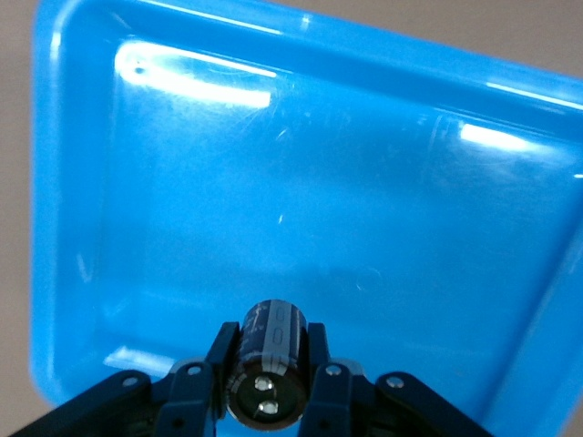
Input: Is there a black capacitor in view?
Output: Yep.
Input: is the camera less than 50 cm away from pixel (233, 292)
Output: Yep.
